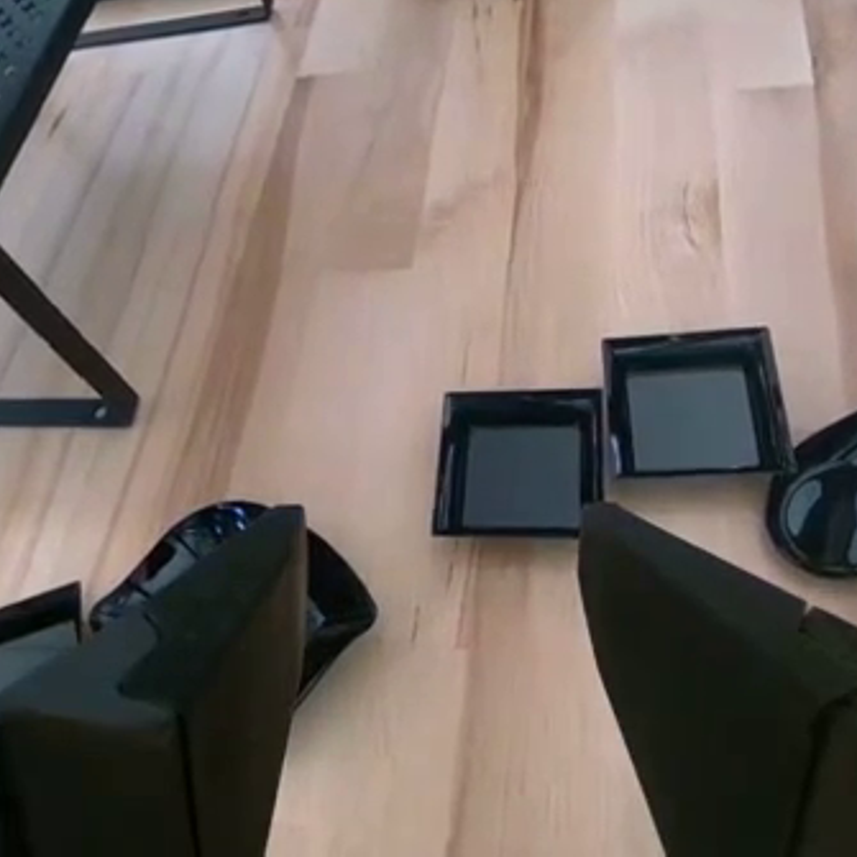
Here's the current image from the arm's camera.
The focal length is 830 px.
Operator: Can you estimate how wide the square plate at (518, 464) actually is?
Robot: 6.0 cm
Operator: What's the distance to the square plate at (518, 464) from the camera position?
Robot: 32.4 cm
